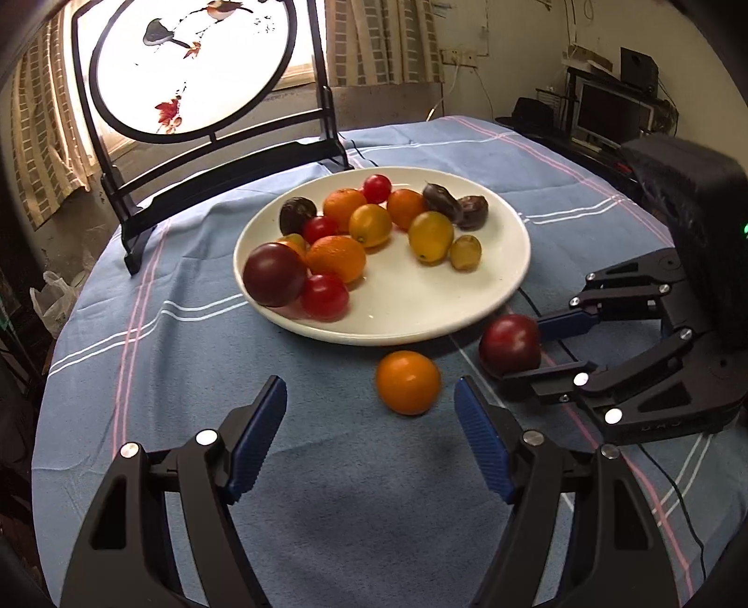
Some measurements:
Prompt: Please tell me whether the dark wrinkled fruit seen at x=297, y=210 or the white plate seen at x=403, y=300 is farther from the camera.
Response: The dark wrinkled fruit.

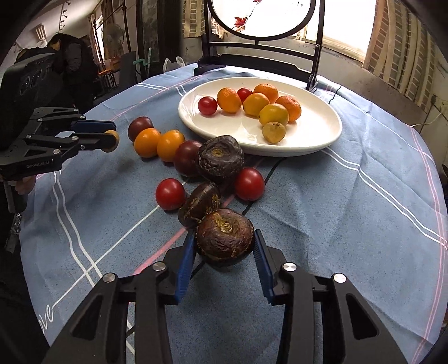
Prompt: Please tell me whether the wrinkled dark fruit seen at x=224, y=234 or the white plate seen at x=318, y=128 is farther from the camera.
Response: The white plate.

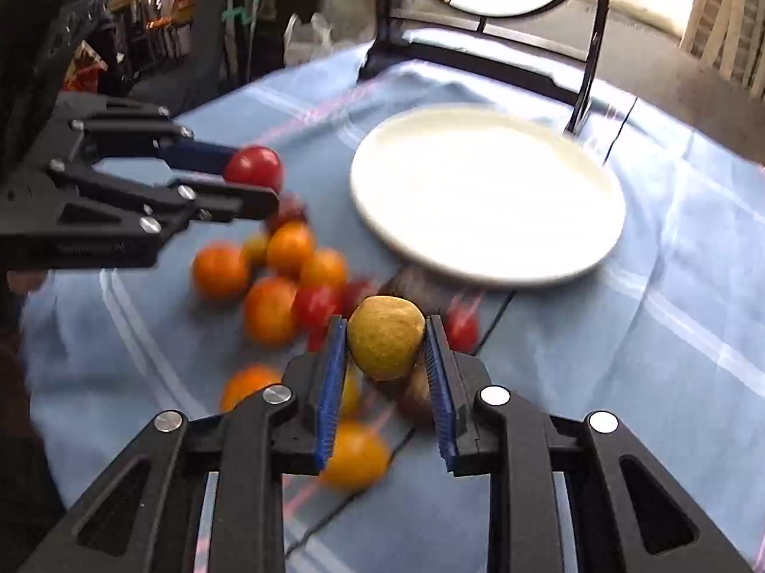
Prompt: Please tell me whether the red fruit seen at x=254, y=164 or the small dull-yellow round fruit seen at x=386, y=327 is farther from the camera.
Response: The red fruit.

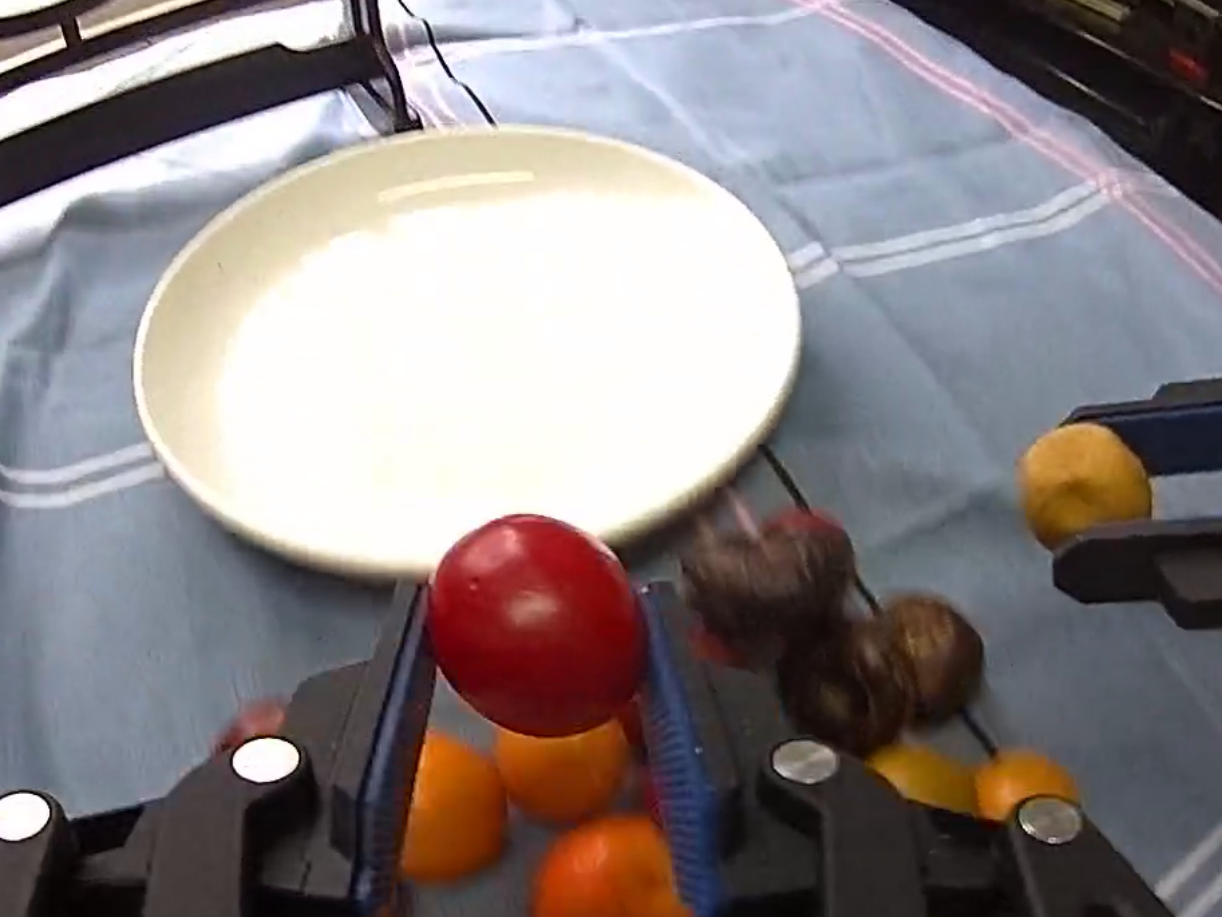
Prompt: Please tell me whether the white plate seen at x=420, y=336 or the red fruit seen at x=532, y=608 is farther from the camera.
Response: The white plate.

